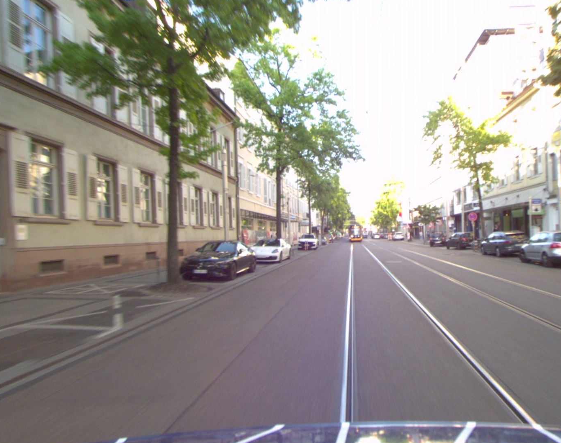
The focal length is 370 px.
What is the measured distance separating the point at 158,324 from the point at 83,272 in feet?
24.7

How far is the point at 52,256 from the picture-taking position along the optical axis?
13098 millimetres

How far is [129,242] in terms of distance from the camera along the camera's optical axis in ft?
56.4

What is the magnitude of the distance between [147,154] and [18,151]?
685cm

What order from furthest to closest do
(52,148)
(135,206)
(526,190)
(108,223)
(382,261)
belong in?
(526,190) → (382,261) → (135,206) → (108,223) → (52,148)

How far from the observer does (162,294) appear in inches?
437

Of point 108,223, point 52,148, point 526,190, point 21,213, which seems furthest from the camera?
point 526,190

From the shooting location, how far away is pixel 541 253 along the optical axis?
1352 cm

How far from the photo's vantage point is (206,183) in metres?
25.6

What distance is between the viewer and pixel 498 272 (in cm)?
1283

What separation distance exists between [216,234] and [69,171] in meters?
13.4

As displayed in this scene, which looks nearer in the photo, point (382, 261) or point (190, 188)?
point (382, 261)

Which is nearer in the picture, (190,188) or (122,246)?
(122,246)

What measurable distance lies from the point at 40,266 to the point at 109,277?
311 cm

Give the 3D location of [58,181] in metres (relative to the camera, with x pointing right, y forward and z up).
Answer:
(-6.96, 13.74, 1.25)

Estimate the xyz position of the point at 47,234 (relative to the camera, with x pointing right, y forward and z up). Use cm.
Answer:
(-696, 1308, -45)

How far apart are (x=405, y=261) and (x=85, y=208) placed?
14640 millimetres

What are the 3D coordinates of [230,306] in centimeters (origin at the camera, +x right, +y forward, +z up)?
(-110, 951, -212)

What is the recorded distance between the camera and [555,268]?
44.3ft

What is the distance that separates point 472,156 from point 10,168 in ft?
75.2

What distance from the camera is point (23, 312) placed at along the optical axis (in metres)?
9.67

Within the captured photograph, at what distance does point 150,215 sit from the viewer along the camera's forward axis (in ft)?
63.4

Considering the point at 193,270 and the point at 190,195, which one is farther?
the point at 190,195
